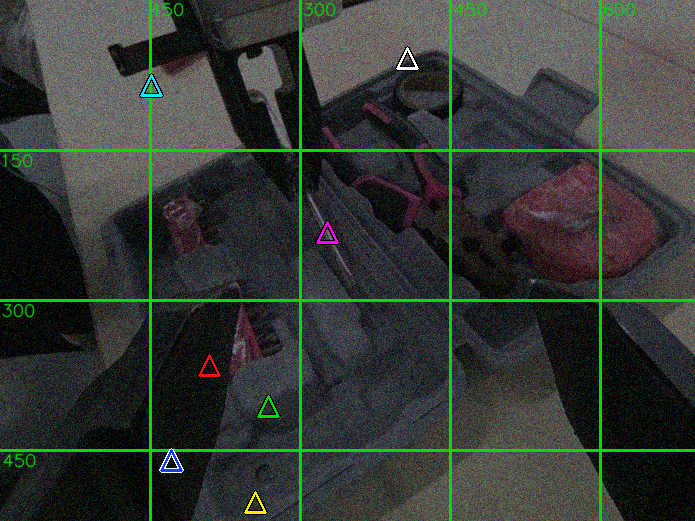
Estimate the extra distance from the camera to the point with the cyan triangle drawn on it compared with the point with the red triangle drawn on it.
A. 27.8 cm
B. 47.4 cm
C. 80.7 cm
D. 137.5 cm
A
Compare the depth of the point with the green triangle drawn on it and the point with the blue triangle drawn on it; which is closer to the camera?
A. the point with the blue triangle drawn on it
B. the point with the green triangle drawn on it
A
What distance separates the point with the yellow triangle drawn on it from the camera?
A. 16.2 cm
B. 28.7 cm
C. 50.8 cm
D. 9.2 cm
A
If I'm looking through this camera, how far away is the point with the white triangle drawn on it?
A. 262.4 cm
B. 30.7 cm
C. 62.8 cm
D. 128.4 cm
B
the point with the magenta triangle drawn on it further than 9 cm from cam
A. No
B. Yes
B
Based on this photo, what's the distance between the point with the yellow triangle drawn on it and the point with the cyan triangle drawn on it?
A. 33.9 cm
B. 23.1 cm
A
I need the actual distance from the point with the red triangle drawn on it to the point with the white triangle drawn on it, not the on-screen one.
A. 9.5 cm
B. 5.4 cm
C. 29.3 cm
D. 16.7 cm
C
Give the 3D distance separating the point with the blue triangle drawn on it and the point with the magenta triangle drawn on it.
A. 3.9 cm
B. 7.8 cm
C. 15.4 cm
C
